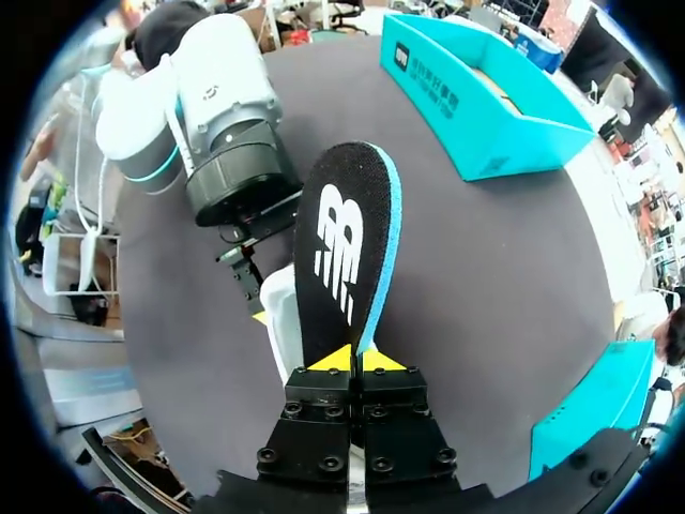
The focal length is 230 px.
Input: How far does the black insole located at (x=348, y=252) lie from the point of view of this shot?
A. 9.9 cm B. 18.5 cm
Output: A.
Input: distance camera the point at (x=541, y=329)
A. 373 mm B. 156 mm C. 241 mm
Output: C.
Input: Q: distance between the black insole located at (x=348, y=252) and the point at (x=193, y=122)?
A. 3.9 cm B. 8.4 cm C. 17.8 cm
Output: C.
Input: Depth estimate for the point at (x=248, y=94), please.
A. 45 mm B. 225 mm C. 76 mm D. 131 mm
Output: D.
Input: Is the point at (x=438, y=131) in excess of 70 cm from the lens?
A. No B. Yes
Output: A.
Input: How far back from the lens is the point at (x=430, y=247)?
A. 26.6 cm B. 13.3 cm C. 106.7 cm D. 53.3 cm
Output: A.
